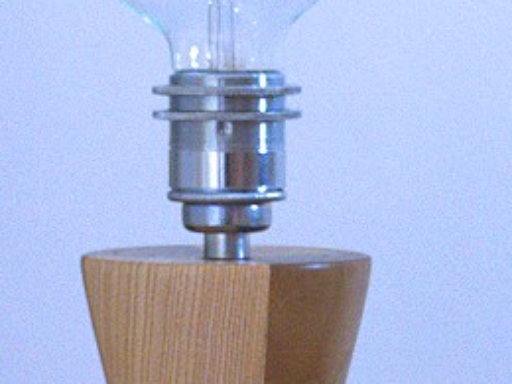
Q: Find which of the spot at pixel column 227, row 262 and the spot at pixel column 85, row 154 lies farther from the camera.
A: the spot at pixel column 85, row 154
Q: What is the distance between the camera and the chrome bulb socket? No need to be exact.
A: about 998 mm
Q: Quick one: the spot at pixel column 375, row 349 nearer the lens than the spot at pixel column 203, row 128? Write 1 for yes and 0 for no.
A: 0
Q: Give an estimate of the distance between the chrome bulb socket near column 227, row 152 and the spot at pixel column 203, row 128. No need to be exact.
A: about 11 mm
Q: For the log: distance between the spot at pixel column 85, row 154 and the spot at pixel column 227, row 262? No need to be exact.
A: about 221 mm
